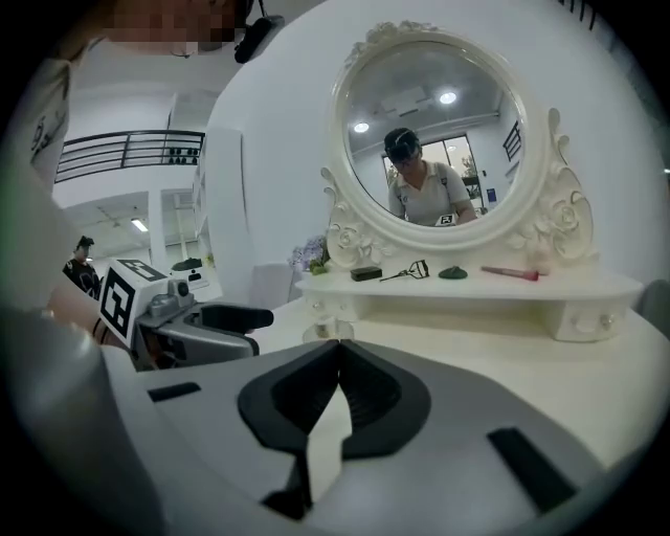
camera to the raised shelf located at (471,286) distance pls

20.7 cm

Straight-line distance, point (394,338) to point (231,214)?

106.8 cm

